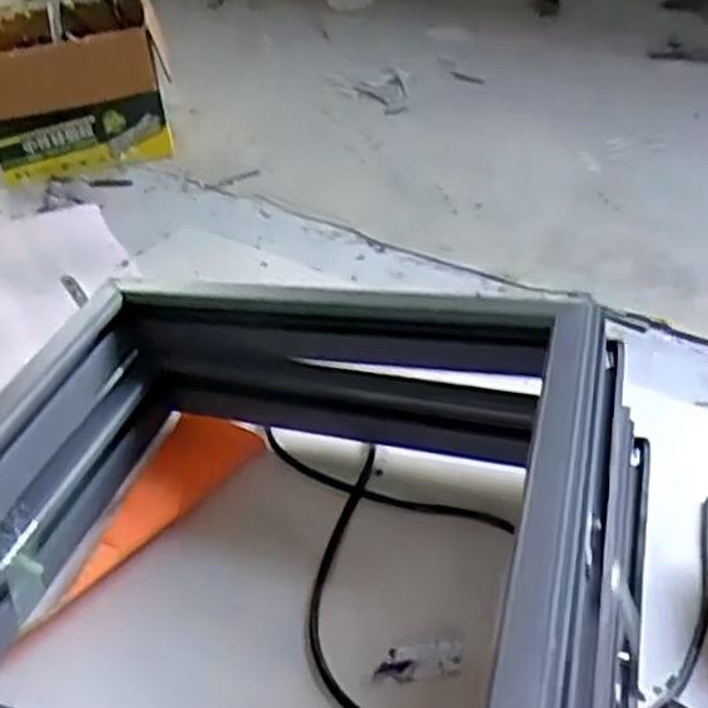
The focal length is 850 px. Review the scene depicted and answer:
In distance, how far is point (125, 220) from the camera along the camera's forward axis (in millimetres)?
1397

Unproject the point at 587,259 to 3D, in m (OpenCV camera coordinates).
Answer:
(0.348, -0.141, 1.269)

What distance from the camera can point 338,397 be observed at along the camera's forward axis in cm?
90.4

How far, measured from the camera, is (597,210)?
4.302 feet

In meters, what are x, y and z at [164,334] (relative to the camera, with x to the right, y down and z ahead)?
(-0.208, -0.021, 0.926)

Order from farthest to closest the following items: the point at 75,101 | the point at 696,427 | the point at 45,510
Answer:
the point at 75,101, the point at 696,427, the point at 45,510

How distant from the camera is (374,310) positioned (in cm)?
85.0

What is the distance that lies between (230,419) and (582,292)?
54.7cm

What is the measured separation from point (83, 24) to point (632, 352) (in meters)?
1.172

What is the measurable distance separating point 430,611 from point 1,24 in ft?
4.497

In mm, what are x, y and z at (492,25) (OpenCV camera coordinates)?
(334, -793, 2054)

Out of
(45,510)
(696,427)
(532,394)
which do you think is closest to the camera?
(45,510)

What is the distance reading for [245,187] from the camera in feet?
4.854

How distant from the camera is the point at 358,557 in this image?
82.9 cm

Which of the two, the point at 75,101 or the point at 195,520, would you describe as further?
the point at 75,101

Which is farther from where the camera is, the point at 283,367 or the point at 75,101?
the point at 75,101

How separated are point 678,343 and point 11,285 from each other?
94.3 centimetres

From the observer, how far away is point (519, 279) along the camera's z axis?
1198 mm

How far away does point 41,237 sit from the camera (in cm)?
133.9

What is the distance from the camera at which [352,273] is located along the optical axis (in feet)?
4.213

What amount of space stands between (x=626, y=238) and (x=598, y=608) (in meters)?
0.765

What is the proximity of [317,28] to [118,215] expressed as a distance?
0.707 metres

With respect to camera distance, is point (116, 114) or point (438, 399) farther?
point (116, 114)
